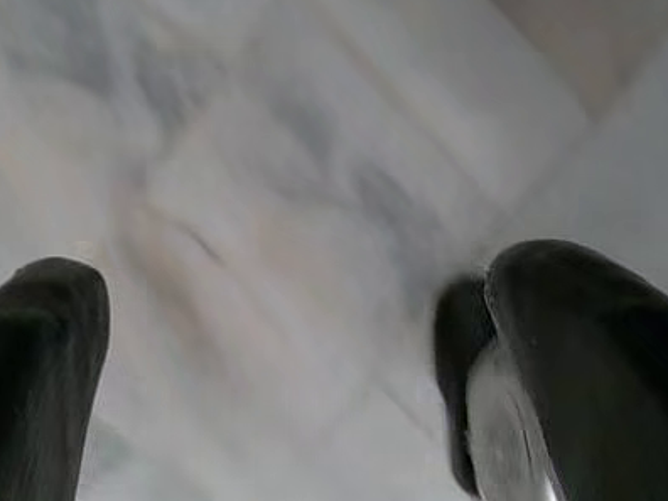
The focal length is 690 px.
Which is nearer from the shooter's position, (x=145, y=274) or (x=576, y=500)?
(x=576, y=500)

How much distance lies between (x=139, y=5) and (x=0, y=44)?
0.143 metres

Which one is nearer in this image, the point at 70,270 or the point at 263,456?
the point at 70,270

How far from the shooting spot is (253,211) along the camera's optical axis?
62.9 cm

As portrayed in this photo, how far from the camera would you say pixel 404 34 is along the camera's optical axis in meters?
0.617

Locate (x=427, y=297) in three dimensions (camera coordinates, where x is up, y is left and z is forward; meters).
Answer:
(-0.042, -0.082, 0.627)

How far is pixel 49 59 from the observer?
24.62 inches

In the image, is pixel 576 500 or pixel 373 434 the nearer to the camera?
pixel 576 500

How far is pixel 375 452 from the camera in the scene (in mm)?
635

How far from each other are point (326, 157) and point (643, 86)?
277 mm

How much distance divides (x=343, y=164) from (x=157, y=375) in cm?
26.4

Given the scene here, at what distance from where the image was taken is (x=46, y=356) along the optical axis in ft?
0.225

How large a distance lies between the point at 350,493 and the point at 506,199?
0.301m

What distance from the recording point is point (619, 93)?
614mm

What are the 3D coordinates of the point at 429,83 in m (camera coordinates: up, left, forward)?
(0.148, -0.083, 0.619)

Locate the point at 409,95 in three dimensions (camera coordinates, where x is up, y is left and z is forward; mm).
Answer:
(139, -66, 620)

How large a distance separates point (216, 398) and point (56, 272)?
0.573 m

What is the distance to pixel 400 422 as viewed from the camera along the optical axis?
633 millimetres

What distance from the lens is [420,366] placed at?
2.068 feet

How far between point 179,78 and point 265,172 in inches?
4.71

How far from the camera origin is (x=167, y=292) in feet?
2.084
